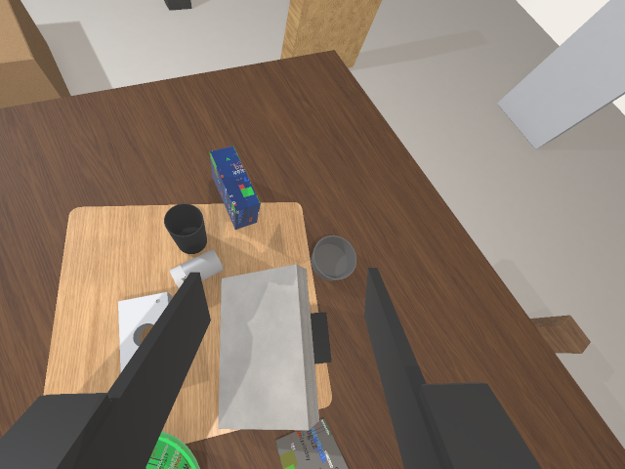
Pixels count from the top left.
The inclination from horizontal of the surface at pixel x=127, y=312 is 0 deg.
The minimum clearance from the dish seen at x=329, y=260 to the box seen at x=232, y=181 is 9.9 cm.
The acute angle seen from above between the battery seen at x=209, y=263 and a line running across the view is 34 deg.
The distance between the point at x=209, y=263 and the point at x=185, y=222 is 7.2 cm.
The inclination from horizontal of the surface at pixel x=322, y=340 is 0 deg.
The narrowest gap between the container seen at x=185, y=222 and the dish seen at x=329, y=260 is 15.7 cm.
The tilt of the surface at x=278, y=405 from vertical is 54 deg.
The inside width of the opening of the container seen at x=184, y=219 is 4.2 cm.
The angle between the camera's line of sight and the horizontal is 64 deg.
